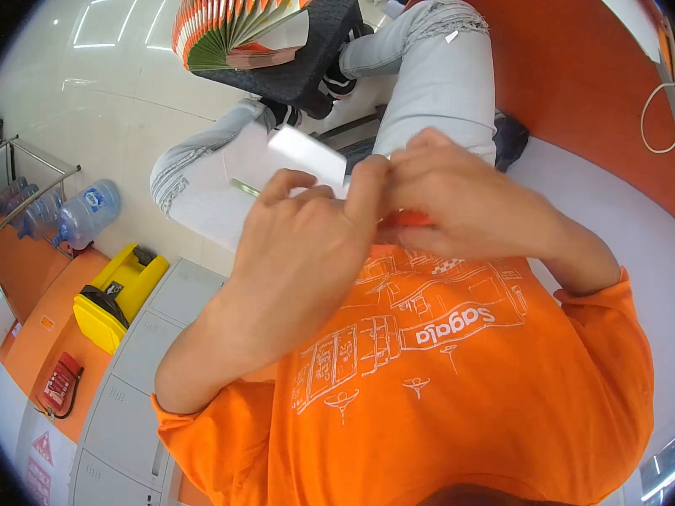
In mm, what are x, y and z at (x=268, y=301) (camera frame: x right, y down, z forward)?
(-39, 27, 140)

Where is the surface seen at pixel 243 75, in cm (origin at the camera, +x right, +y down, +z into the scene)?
(-18.9, -35.0, 39.7)

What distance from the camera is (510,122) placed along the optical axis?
0.78 meters

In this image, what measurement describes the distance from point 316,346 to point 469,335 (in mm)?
150

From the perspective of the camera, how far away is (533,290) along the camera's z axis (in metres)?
0.19

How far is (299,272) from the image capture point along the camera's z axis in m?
0.14

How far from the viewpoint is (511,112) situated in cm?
74.0

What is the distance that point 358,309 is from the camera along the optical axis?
27.8 centimetres

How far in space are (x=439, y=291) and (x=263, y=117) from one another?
1.814 ft

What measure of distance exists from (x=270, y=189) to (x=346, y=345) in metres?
0.16

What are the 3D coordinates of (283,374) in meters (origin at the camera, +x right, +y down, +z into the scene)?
(-0.060, 0.131, 0.253)

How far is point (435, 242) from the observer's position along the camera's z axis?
0.18 metres

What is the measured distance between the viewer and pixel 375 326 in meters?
0.24

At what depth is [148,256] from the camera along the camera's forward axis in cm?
116.0

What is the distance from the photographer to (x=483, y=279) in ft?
0.73

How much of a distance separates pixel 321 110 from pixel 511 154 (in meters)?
0.77
